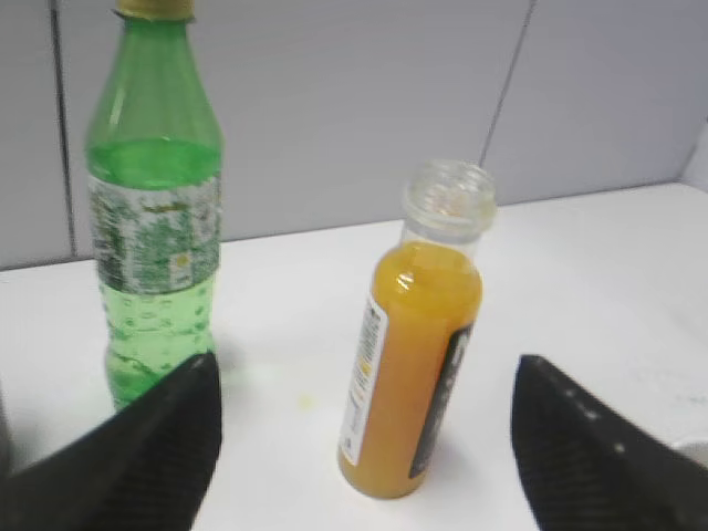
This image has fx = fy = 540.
### Which half of the photo, left or right, would you crop off to get rid of the green bottle @ (156, 221)?
left

### Suppose the juice leans over sideways onto the green bottle @ (156, 221). Which side of the juice should be propped, left or right, camera's view?
left

